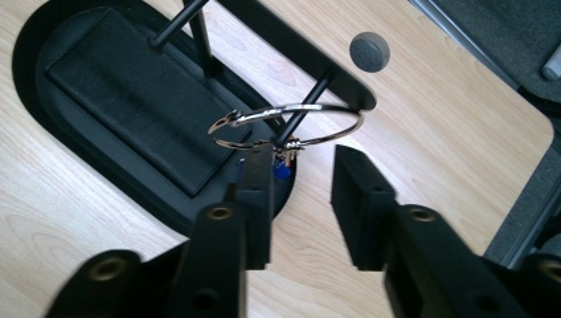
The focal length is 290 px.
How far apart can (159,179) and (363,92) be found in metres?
0.236

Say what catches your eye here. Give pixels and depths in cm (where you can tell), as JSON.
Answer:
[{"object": "grey round cap", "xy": [368, 52], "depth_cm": 33.2}, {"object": "metal key ring", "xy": [291, 122]}]

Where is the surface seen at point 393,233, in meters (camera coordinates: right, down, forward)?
(0.029, 0.019, 0.073)

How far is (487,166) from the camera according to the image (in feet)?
1.125

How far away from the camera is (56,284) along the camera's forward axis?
0.910 feet

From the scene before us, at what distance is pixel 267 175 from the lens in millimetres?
86

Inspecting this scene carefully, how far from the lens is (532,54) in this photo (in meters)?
1.077

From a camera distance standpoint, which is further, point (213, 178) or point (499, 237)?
point (499, 237)

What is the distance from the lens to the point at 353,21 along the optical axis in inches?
13.08

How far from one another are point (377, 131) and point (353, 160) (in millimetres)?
253

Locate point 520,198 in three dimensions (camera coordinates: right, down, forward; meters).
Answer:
(0.866, 0.137, 1.022)

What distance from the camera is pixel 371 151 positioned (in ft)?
1.074

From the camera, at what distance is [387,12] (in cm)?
33.7

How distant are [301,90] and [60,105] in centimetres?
24.9

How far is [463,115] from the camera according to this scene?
342 millimetres

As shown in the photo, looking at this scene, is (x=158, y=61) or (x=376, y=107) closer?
(x=158, y=61)

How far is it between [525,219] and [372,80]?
1.068 metres
